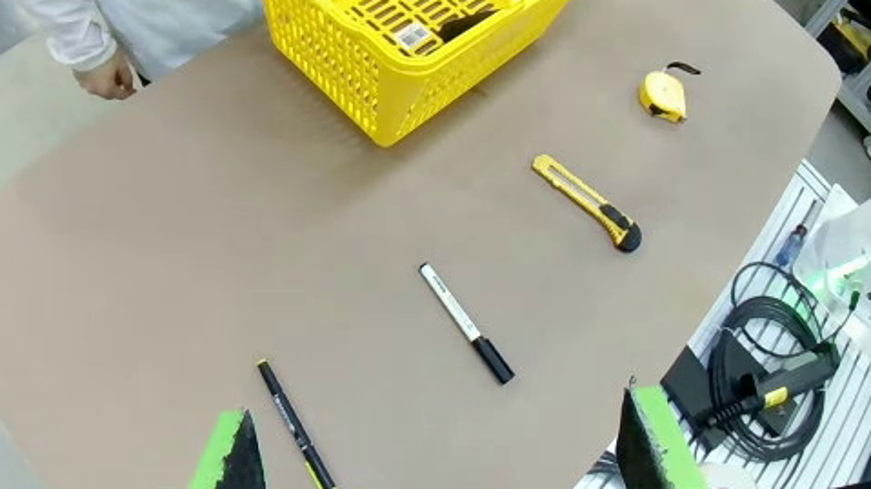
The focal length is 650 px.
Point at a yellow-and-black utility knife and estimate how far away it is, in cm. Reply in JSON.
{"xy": [620, 228], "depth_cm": 68.3}
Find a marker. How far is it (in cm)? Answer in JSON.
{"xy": [484, 346], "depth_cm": 60.6}
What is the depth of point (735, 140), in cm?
78.6
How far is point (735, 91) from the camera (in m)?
0.826
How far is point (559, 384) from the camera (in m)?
0.614
